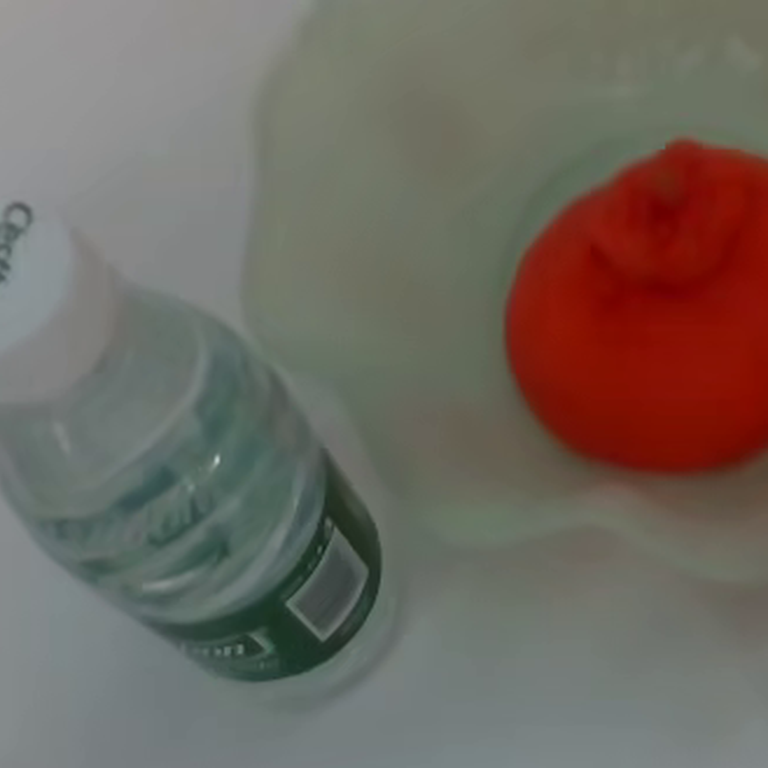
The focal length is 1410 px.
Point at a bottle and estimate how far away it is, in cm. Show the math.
Position in the image: (157, 461)
Opposite edges: (47, 552), (249, 350)
Span in pixels = sqrt((249 - 47)^2 + (552 - 350)^2) = 286 px
Real span ≈ 5.4 cm
Distance = focal length * real span / span in pixels = 1410 * 5.4 / 286 = 26.6 cm
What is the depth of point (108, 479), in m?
0.26
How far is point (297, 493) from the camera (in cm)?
28.6
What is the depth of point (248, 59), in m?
0.44
